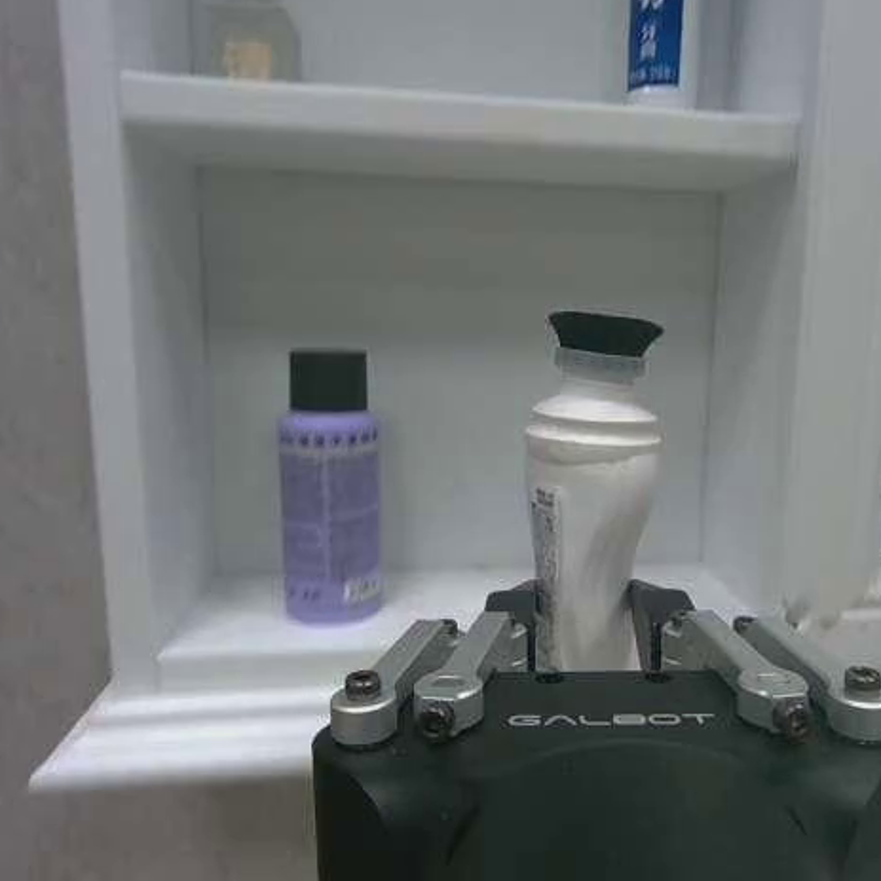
Tell me how wide the lilac bottle at (331,488) is. -> ~4.3 cm
From end to end, how long is the lilac bottle at (331,488)? -> ~11.9 cm
The lilac bottle at (331,488) is how far from the camera? -> ~32.3 cm
